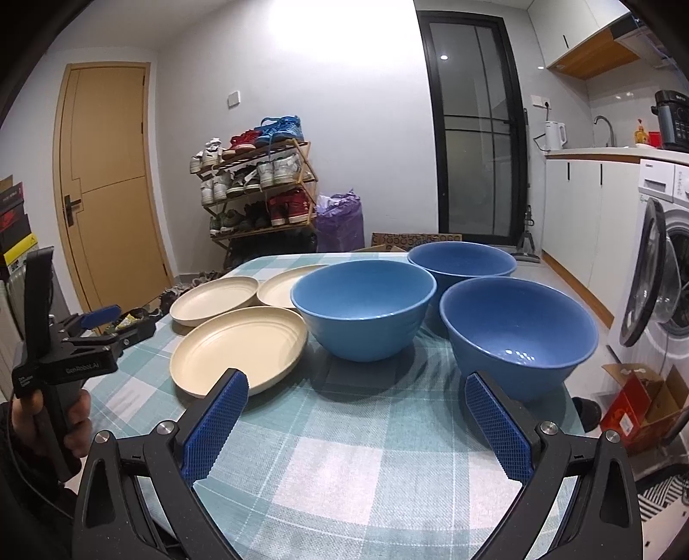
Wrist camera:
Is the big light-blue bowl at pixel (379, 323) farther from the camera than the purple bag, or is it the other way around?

Looks like the purple bag.

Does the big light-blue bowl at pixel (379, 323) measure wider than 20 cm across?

no

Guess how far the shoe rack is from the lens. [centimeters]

About 110 cm from the camera.

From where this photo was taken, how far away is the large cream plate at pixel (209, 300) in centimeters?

It's 50 cm away.

